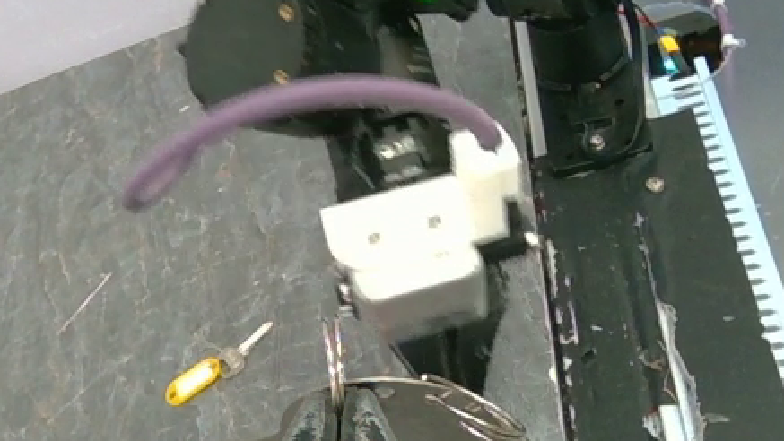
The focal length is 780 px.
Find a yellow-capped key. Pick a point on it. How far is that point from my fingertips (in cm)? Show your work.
Where the fingertips would meet: at (339, 406), depth ≈ 14.9 cm
Yellow-capped key: at (196, 382), depth ≈ 56.9 cm
Forward = object depth - fingertip depth = 56.9 - 14.9 = 42.0 cm
Right of the fingertips ≈ -11.0 cm
Down from the fingertips ≈ 3.5 cm
Distance = sqrt(forward^2 + right^2 + down^2) = sqrt(42.0^2 + (-11.0)^2 + 3.5^2) = 43.6 cm
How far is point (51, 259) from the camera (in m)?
0.730
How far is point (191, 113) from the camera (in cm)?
77.1
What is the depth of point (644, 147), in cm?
52.5
